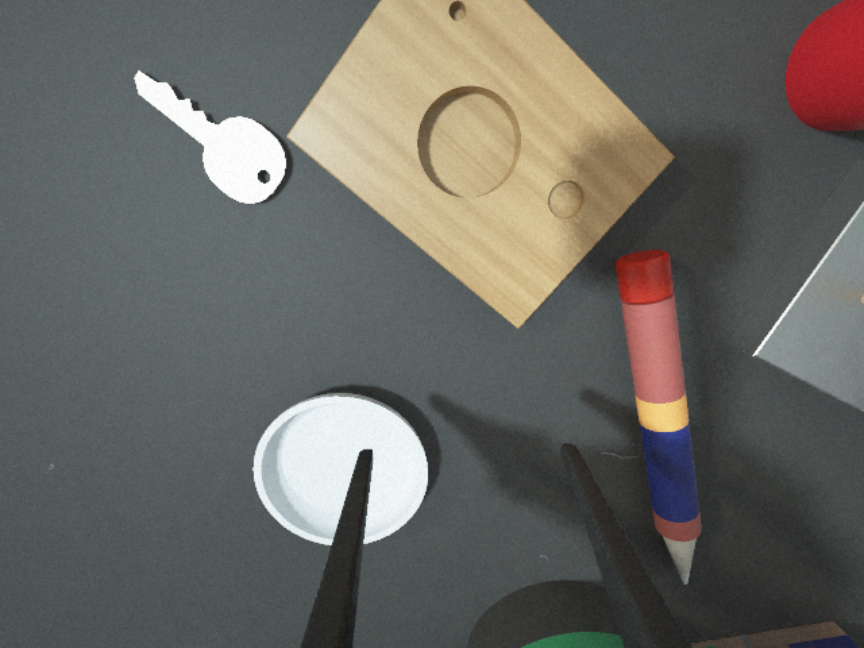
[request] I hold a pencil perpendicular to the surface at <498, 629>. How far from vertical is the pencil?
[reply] about 84 deg
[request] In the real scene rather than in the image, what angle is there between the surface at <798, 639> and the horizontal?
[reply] about 90 deg
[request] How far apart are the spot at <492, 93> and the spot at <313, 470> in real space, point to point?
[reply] about 141mm
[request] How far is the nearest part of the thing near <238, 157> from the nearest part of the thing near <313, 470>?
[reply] about 65mm
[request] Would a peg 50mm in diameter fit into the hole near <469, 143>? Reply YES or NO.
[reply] NO
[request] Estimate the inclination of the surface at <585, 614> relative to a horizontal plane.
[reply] about 84 deg
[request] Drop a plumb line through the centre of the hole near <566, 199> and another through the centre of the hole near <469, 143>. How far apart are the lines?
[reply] about 33mm
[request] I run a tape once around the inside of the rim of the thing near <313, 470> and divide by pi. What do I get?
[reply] about 56mm
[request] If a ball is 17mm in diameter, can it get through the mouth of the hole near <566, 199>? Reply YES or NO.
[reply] NO
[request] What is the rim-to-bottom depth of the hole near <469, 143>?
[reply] about 8mm
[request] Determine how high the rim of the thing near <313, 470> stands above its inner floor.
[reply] about 8mm
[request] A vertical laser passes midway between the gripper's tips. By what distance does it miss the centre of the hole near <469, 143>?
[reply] about 81mm
